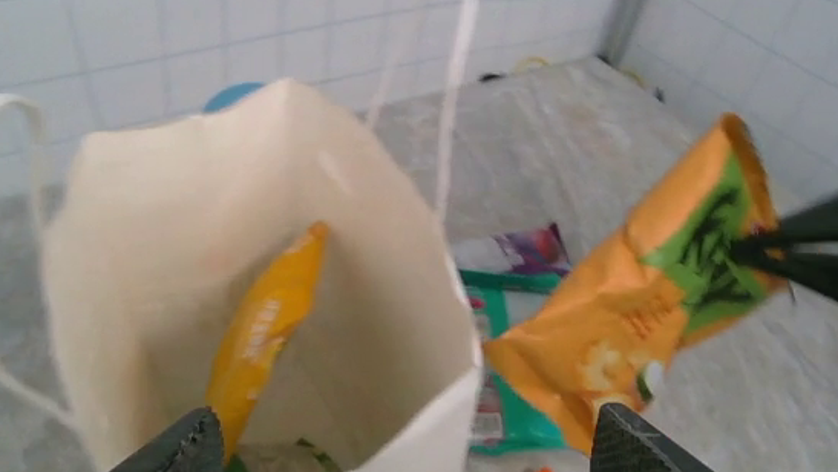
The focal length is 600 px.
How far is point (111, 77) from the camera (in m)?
0.602
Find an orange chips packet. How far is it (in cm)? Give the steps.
Position in the image: (662, 285)
Edge pixels: (536, 408), (766, 187)
Span in the image = sqrt((766 - 536)**2 + (408 - 187)**2) = 319 px
True span ~ 17.5 cm
Depth = focal length * true span / span in the image = 600 * 17.5 / 319 = 32.9 cm
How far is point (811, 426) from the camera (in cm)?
52.2
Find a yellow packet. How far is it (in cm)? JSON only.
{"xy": [276, 304], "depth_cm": 30.3}
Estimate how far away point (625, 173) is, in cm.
75.5
